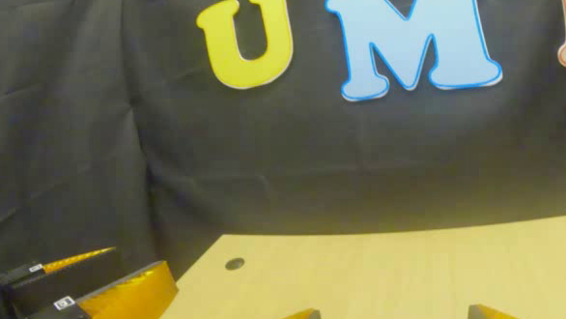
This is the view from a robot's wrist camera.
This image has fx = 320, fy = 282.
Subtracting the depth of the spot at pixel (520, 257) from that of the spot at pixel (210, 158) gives 17.4 inches.
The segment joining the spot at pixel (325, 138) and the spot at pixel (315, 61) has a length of 7.4 inches.
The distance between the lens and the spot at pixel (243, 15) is 26.8 inches.
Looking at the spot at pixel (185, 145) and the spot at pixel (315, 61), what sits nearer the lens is the spot at pixel (315, 61).
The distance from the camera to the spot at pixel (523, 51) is 16.7 inches.
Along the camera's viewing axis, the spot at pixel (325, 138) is 26.7 inches out.
